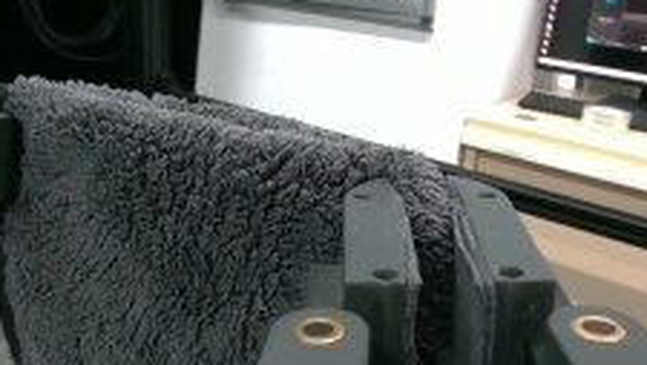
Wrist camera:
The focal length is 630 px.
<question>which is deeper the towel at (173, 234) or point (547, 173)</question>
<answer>point (547, 173)</answer>
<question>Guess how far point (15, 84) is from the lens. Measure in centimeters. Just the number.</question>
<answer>17.1</answer>
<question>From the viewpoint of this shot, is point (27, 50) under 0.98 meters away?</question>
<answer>No.</answer>
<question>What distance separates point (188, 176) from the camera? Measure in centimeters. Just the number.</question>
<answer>13.8</answer>
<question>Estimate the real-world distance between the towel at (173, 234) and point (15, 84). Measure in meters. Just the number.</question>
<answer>0.066</answer>
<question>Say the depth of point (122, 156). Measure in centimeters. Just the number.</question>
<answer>15.7</answer>
